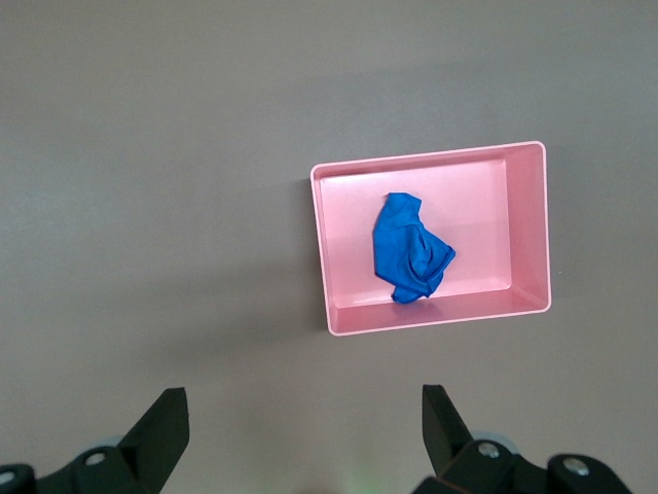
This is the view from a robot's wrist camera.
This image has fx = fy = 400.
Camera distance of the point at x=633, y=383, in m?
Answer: 0.685
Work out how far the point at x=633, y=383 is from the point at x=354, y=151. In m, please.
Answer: 0.627
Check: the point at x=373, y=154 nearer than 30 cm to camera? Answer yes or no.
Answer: No.
